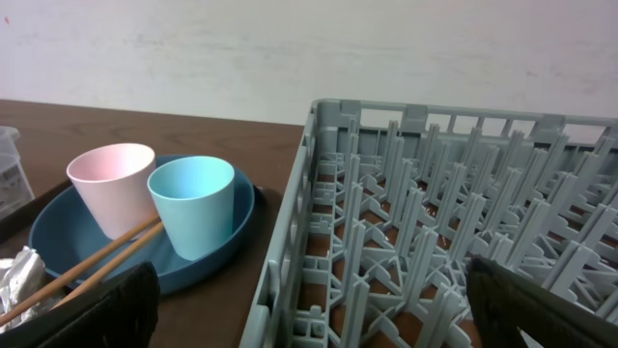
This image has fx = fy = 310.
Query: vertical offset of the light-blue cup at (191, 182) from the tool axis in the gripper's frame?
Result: down by 7 cm
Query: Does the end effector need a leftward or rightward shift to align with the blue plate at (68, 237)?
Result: left
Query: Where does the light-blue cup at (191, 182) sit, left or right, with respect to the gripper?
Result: left
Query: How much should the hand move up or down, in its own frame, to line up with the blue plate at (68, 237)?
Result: down by 11 cm
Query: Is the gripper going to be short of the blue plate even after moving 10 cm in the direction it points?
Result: yes
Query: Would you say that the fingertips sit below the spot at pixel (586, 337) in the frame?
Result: no
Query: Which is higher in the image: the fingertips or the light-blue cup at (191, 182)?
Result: the light-blue cup at (191, 182)
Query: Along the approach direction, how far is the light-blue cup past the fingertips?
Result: 21 cm
